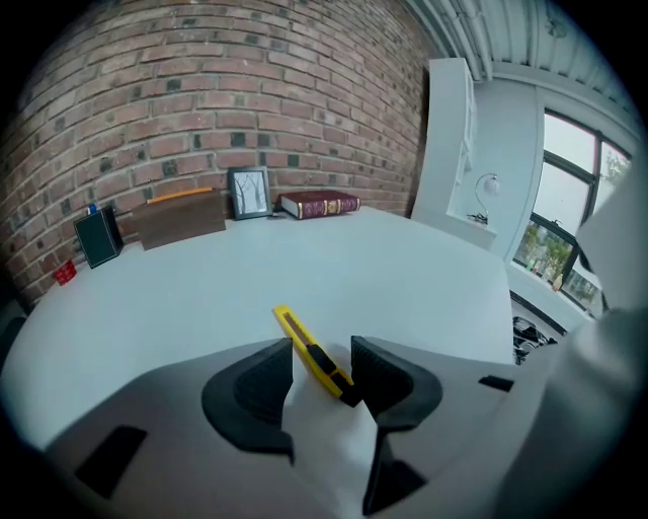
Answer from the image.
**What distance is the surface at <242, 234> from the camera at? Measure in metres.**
roughly 0.305 m

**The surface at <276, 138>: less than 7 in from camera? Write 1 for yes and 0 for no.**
0

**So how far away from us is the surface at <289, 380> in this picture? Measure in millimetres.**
roughly 96 mm

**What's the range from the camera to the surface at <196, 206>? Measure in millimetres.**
roughly 260 mm

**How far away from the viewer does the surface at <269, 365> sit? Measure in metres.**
roughly 0.075 m

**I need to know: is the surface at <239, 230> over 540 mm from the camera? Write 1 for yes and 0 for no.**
0

